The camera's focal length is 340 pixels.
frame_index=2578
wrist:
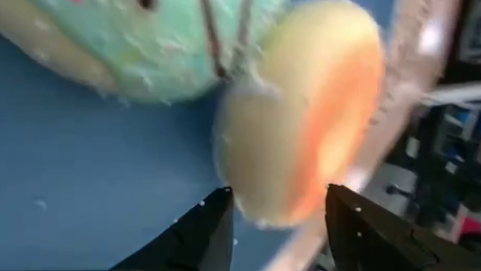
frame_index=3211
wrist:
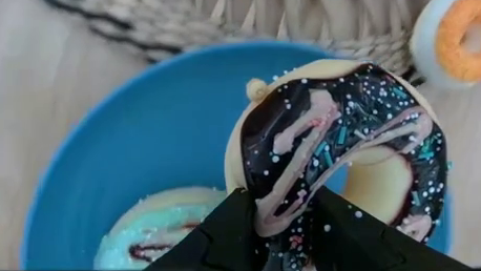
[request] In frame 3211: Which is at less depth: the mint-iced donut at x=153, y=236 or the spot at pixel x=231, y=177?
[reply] spot at pixel x=231, y=177
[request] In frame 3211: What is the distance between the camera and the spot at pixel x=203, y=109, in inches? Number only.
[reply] 6.4
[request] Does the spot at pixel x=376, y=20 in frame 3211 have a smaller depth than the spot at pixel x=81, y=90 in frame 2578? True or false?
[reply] false
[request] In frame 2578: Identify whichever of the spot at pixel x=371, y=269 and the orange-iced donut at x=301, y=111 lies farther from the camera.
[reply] orange-iced donut at x=301, y=111
